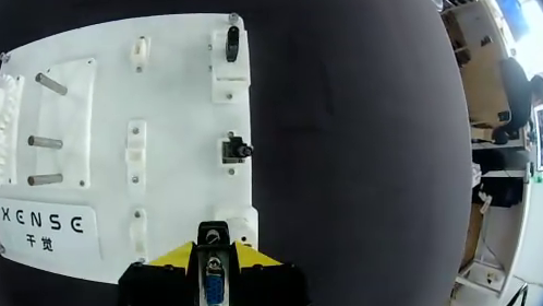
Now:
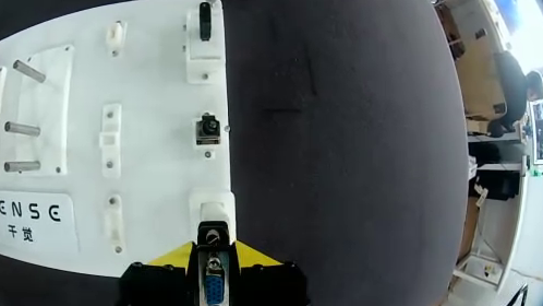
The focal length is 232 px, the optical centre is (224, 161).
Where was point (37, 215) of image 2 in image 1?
[58, 226]
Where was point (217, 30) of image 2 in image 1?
[242, 51]
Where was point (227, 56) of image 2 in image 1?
[251, 76]
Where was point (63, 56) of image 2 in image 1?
[86, 69]
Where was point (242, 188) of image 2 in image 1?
[263, 202]
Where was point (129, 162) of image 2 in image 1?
[154, 177]
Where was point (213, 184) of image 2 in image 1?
[236, 200]
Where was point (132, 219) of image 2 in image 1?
[157, 231]
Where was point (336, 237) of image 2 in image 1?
[347, 248]
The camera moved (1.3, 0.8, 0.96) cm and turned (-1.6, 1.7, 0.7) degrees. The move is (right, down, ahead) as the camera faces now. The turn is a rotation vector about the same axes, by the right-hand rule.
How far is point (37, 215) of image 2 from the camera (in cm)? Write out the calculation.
Match in image 1: (58, 226)
Lens distortion: too large to triangulate
Depth ≈ 15.8 cm
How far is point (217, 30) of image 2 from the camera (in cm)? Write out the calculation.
Match in image 1: (242, 51)
Lens distortion: too large to triangulate
Depth ≈ 15.9 cm
